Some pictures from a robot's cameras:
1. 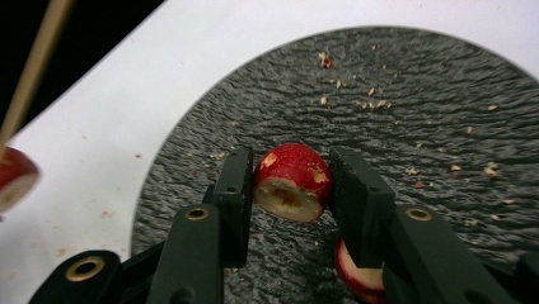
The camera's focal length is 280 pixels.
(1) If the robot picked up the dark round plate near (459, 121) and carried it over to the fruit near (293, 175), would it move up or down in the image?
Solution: Down.
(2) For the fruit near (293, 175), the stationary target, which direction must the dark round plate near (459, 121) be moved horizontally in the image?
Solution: Left.
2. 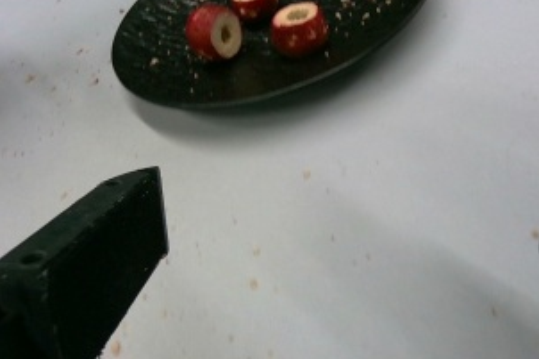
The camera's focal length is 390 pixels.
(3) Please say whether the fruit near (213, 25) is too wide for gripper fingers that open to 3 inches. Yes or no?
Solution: No.
